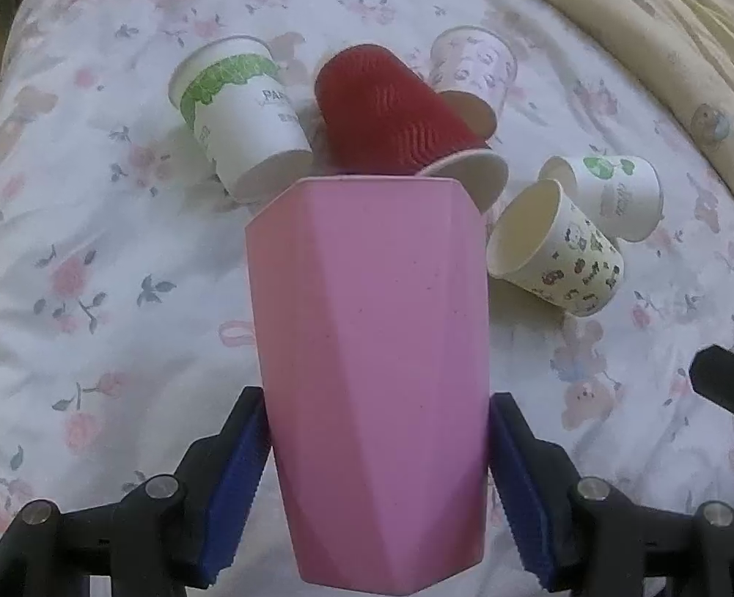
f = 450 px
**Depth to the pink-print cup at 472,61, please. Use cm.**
27.1

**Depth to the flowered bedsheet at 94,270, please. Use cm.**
21.4

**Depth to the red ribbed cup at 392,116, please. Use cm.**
22.6

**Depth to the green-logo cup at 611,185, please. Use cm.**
27.1

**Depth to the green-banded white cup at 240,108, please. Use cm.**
21.6

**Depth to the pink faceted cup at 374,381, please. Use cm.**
9.1

